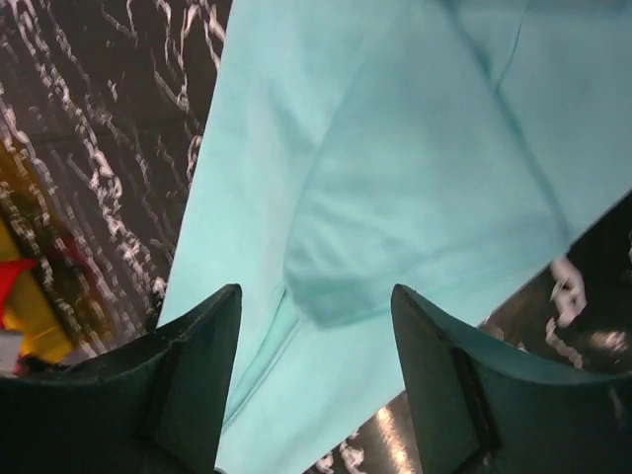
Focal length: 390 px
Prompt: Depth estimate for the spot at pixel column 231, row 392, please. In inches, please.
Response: about 15.9 inches

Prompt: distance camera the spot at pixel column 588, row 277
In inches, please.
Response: about 7.5 inches

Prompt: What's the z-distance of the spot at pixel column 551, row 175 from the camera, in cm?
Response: about 18.2 centimeters

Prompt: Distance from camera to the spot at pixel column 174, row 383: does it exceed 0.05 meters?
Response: yes

